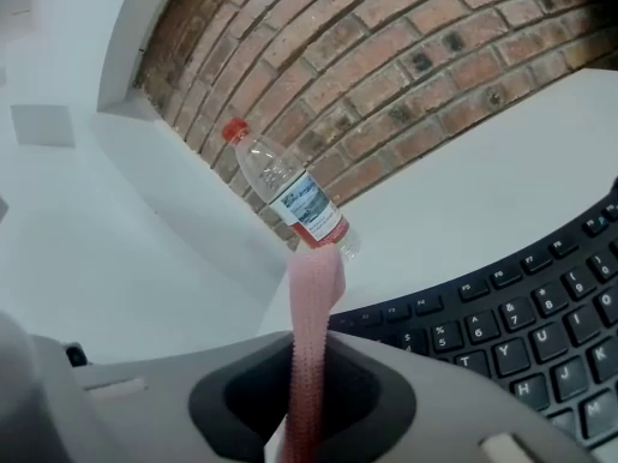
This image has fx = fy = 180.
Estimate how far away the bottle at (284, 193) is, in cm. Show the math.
Physical size ~ 5.9 cm
Edges: (269, 205), (310, 175)
Size in pixels = sqrt((310 - 269)**2 + (205 - 175)**2) = 51 px
Depth = focal length * physical size / size in pixels = 180 * 5.9 / 51 = 20.8 cm
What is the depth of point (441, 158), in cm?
25.1
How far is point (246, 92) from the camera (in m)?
0.309
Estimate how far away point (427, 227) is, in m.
0.181
